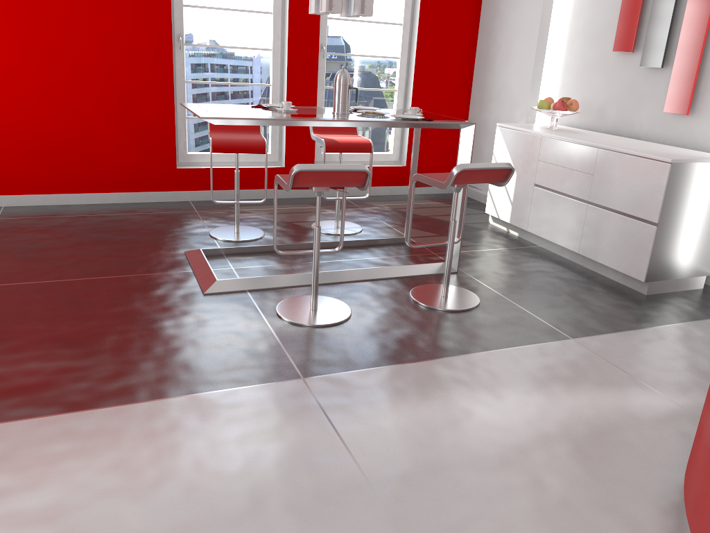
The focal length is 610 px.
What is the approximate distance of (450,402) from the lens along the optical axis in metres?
2.59

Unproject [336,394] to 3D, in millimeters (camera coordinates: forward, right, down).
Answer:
(2591, -77, 539)

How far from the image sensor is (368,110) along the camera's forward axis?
4.16m

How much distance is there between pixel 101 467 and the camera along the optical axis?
2.06 metres

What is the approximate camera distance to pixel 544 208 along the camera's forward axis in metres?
4.76

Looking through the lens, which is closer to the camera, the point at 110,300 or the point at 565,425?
the point at 565,425

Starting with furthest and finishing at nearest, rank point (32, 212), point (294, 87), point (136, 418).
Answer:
1. point (294, 87)
2. point (32, 212)
3. point (136, 418)

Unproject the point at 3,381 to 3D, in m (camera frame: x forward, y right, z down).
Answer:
(2.53, -1.44, 0.47)

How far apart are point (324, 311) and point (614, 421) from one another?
1.55m

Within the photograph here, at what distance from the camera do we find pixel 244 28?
546 centimetres

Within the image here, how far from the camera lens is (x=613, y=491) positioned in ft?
6.90

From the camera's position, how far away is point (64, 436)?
2.20 metres

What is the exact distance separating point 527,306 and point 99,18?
3.98 metres

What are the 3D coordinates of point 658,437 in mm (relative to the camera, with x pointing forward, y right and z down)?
(2432, 1200, 676)

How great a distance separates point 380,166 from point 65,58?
2.97 m

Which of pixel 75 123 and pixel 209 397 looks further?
pixel 75 123

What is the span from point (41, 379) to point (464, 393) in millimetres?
1784

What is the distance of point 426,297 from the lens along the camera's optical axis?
12.1ft

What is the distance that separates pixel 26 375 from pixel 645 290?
3.57 m

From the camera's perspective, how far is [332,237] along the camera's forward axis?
15.7 feet

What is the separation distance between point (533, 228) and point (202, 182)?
9.69ft

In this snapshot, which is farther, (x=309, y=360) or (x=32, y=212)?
(x=32, y=212)

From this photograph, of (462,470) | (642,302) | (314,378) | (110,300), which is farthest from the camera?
(642,302)
